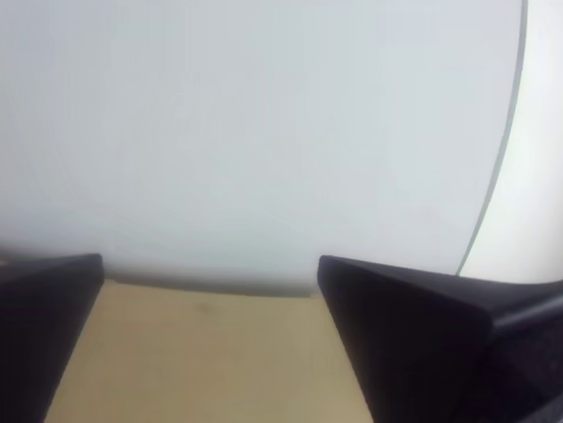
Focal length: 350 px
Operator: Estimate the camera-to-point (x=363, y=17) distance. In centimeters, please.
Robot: 50.2
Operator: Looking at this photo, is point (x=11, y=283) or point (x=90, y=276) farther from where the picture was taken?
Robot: point (x=90, y=276)
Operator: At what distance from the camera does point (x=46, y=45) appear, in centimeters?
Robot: 44.0
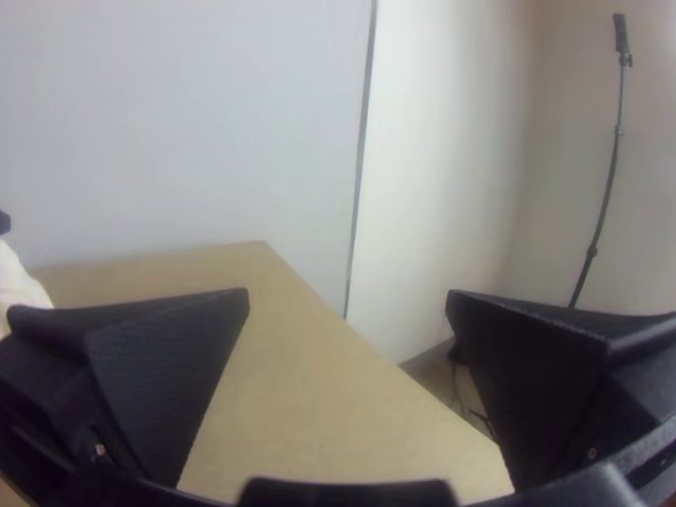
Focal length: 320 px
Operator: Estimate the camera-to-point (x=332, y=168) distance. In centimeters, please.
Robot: 77.9
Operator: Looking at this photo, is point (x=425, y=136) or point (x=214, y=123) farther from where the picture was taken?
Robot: point (x=425, y=136)
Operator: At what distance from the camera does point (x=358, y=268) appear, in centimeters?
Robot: 96.0
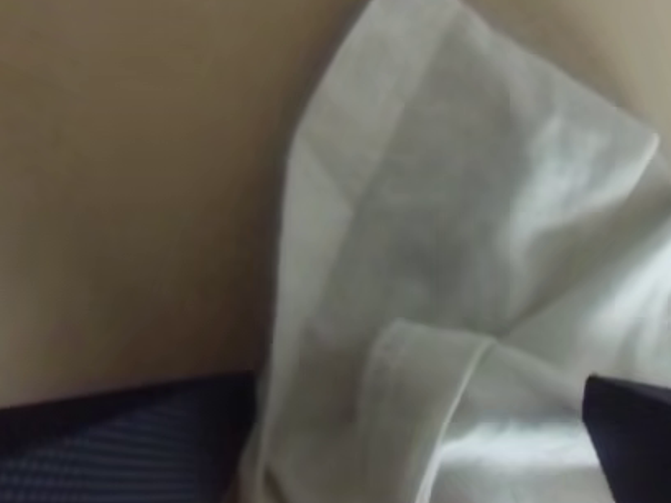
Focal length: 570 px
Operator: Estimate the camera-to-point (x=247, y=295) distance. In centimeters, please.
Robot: 13.1
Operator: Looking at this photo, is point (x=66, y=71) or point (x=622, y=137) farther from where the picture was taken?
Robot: point (x=622, y=137)
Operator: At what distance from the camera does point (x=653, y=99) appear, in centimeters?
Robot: 20.6
